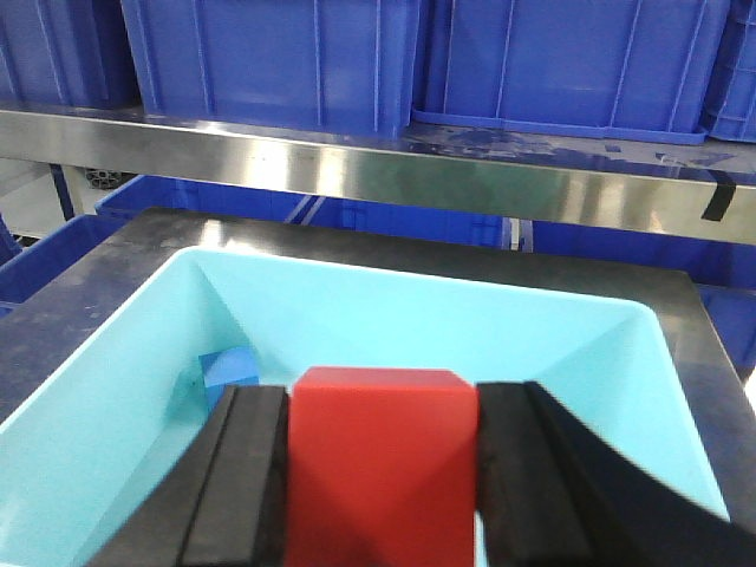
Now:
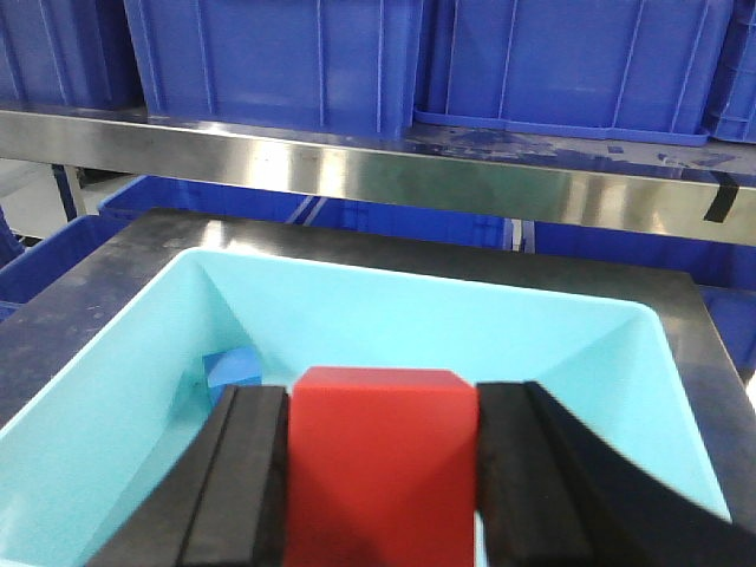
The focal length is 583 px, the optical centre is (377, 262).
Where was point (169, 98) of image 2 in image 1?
[166, 98]
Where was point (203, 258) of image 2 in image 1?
[200, 257]
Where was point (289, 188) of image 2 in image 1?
[287, 187]
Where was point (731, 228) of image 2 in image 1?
[729, 227]
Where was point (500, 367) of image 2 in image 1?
[498, 367]
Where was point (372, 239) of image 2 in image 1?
[370, 238]
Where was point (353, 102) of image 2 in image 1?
[351, 101]
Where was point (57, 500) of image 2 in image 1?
[53, 500]
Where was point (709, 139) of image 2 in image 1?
[706, 138]
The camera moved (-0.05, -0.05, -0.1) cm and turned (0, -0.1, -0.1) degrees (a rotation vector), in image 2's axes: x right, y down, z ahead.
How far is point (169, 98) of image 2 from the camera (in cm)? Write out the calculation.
In image 1: (166, 98)
Lens distortion: small
With the camera's turn undone = (166, 98) rotated by (0, 0.1, 0.1) degrees = (167, 98)
Disparity in x = 167 - 169 = -2 px, too small to triangulate
Depth ≈ 68.9 cm
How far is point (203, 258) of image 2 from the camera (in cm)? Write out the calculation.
In image 1: (200, 257)
Lens distortion: small
With the camera's turn undone = (200, 257) rotated by (0, 0.1, 0.1) degrees = (201, 257)
Disparity in x = 201 - 203 = -2 px, too small to triangulate
Depth ≈ 41.8 cm
